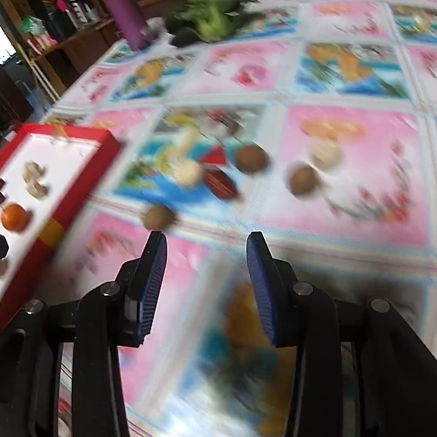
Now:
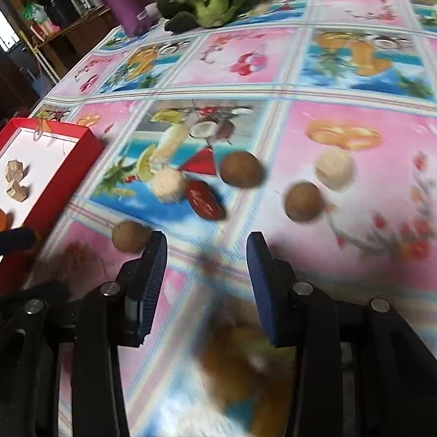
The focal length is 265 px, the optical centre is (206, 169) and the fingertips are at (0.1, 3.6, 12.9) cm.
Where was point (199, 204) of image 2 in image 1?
[216, 188]
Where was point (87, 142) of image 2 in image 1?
[106, 144]
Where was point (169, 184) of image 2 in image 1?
[188, 174]
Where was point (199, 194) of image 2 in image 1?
[215, 180]
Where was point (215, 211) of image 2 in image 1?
[230, 193]
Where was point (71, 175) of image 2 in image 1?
[91, 173]
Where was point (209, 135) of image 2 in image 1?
[219, 134]
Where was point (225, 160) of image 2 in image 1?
[235, 153]
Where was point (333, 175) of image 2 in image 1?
[326, 161]
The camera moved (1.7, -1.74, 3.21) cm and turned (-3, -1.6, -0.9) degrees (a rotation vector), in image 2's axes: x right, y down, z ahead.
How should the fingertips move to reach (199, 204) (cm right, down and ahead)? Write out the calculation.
In image 1: (216, 188)
Lens distortion: small
Corrected for the turn = (216, 188) rotated by (3, 1.6, 0.9) degrees = (223, 174)
Shift in y = 174 - 204 = -30 px
Pixels from centre = 174 - 169 = 5 px
Depth = (focal length * move down - pixels from centre * move ahead) / shift = (265 * (-1.74) - 5 * 3.21) / (-30) = (-461.1 - 16.05) / (-30) = -477.15 / (-30) = 15.9 cm
Right of the camera = (x - centre x) * depth / focal length = (199 - 206) * 15.9 / 265 = -0.4 cm
Down from the camera = (y - centre y) * depth / focal length = (204 - 169) * 15.9 / 265 = 2.1 cm
From the fingertips = (right, down, depth) - fingertips = (-0.4, 2.1, 15.9) - (0.1, 3.6, 12.9) = (-0.5, -1.5, 3.0) cm
Is that point where the fingertips would close? no
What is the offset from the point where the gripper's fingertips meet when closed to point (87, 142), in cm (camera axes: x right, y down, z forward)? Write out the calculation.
In image 1: (106, 144)
Lens distortion: too large to triangulate
Depth by eye ~ 22.9 cm
Right of the camera ~ -11.1 cm
Down from the camera ~ -2.5 cm
From the fingertips = (right, down, depth) - fingertips = (-11.1, -2.5, 22.9) - (0.1, 3.6, 12.9) = (-11.2, -6.1, 10.0) cm
Is that point where the fingertips would close? no
